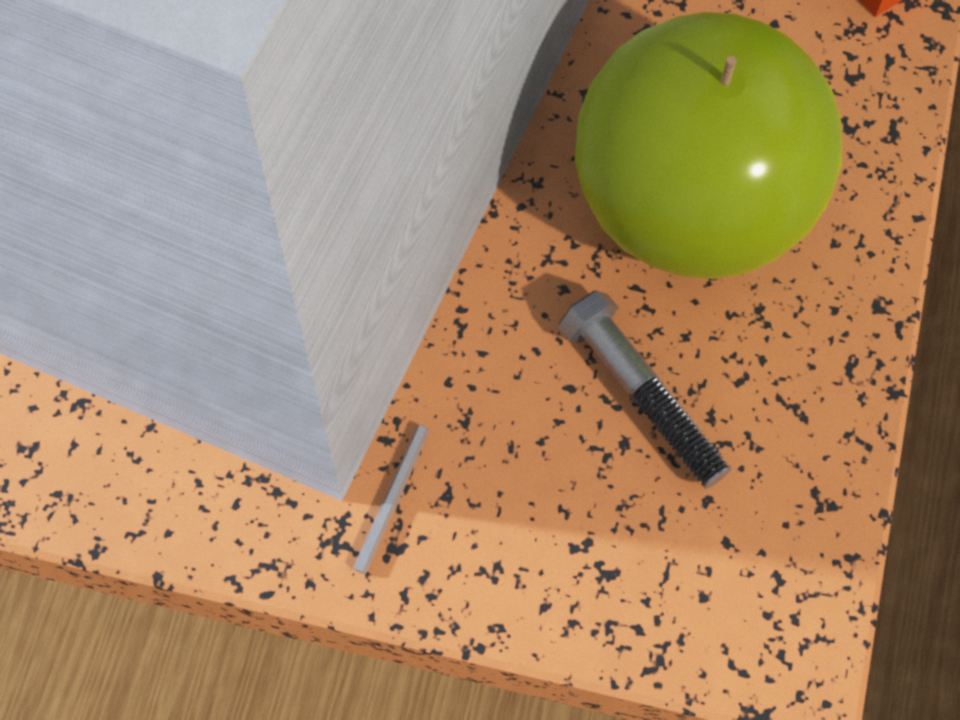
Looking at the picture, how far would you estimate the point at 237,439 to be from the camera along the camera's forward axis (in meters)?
0.44

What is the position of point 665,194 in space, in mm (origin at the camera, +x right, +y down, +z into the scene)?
(49, -44, 426)

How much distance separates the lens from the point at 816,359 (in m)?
0.47

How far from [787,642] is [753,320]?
0.10m

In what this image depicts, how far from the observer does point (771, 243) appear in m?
0.44

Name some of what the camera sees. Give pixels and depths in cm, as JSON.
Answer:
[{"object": "bolt", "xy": [642, 384], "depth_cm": 45.3}]

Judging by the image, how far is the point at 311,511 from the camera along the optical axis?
45.0cm

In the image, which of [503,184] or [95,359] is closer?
[95,359]

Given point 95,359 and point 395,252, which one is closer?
point 395,252

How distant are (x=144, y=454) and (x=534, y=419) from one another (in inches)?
4.36

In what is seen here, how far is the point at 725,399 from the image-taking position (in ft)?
1.52

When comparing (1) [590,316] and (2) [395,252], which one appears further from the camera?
(1) [590,316]

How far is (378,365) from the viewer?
427mm

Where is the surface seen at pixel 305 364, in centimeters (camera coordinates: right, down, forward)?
(-3.9, 0.1, 35.8)

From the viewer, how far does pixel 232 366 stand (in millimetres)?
382

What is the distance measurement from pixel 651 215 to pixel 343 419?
9.9 centimetres

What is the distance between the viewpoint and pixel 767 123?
1.384 ft

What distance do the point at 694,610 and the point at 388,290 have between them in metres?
0.12
